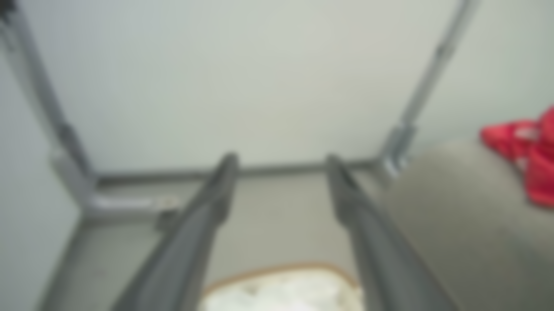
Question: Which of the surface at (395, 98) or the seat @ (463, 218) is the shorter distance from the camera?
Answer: The seat @ (463, 218)

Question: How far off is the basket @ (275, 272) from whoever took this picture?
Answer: ~39.5 cm

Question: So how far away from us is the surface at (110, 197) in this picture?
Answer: ~50.9 cm

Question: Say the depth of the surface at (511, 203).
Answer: ~35.6 cm

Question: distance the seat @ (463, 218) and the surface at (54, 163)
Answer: ~77.7 cm

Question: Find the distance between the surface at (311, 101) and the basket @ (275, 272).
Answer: ~43.4 cm

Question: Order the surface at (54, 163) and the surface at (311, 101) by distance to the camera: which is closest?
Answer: The surface at (54, 163)

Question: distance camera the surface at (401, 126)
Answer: ~74.5 cm

